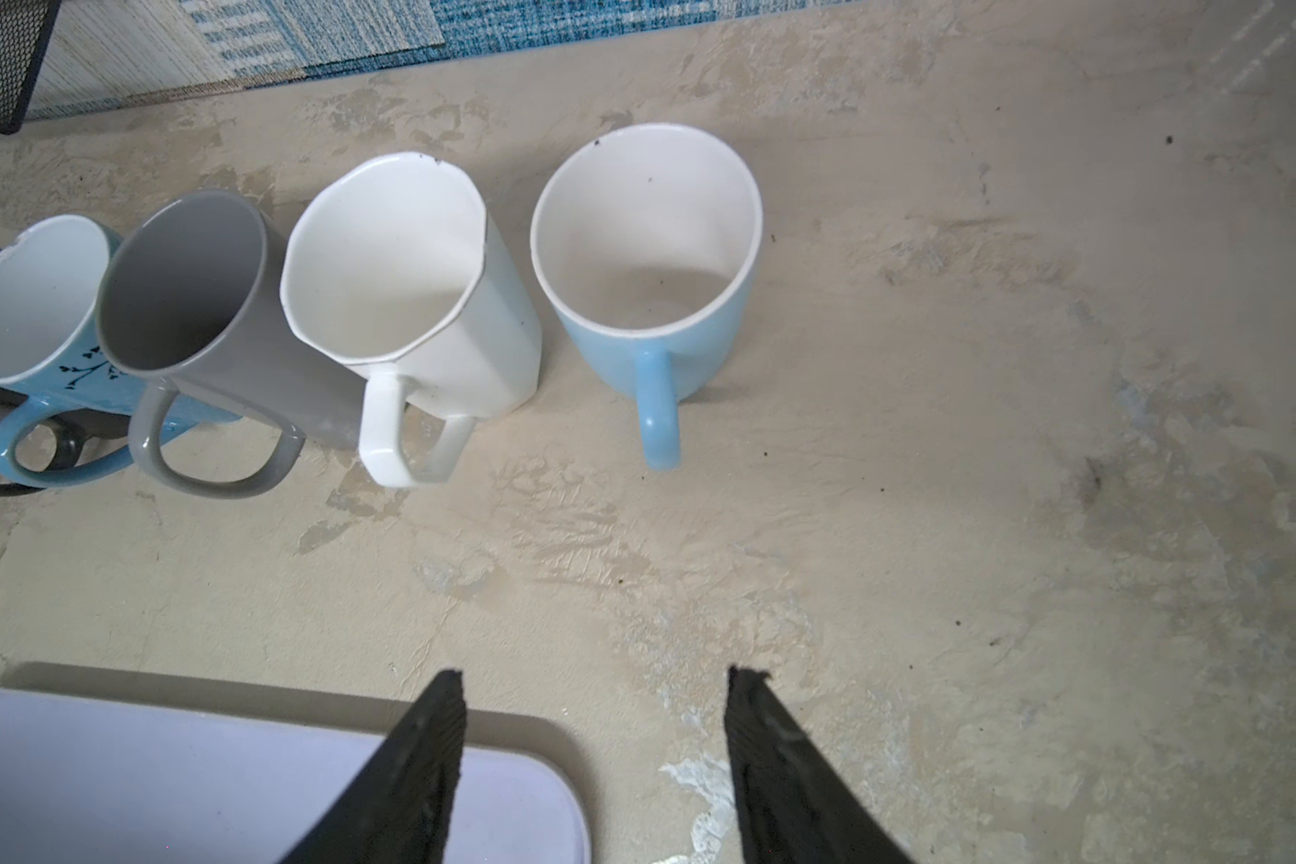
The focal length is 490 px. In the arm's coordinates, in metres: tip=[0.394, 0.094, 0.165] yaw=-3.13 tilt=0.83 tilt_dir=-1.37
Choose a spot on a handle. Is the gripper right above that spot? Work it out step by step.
Handle: at (384, 394)
Going straight down, the gripper lands at: (652, 649)
Gap right in the picture ≈ -0.085 m
Gap up in the picture ≈ 0.086 m
Picture right, in the arm's axes = (cos(yaw), sin(yaw)) = (cos(-3.13), sin(-3.13)) = (-1.000, -0.012)
Picture up, in the arm's axes = (-sin(yaw), cos(yaw)) = (0.012, -1.000)
Move = gap right * picture right + gap up * picture up = -0.085 * (-1.000, -0.012) + 0.086 * (0.012, -1.000) = (0.086, -0.085) m
Target = tip + move = (0.394, 0.094) + (0.086, -0.085) = (0.480, 0.009) m
Distance to move = sqrt(0.086^2 + (-0.085)^2) = 0.121 m
Lined up (within 0.02 m)? 0.121 >= 0.02, so no
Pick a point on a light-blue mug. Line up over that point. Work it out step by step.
Light-blue mug: at (649, 208)
Going straight down, the gripper lands at: (652, 649)
Gap right in the picture ≈ 0.012 m
Gap up in the picture ≈ 0.174 m
Picture right, in the arm's axes = (cos(yaw), sin(yaw)) = (cos(-3.13), sin(-3.13)) = (-1.000, -0.012)
Picture up, in the arm's axes = (-sin(yaw), cos(yaw)) = (0.012, -1.000)
Move = gap right * picture right + gap up * picture up = 0.012 * (-1.000, -0.012) + 0.174 * (0.012, -1.000) = (-0.010, -0.174) m
Target = tip + move = (0.394, 0.094) + (-0.010, -0.174) = (0.384, -0.080) m
Distance to move = sqrt((-0.010)^2 + (-0.174)^2) = 0.174 m
Lined up before the move (within 0.02 m)? 0.174 >= 0.02, so no
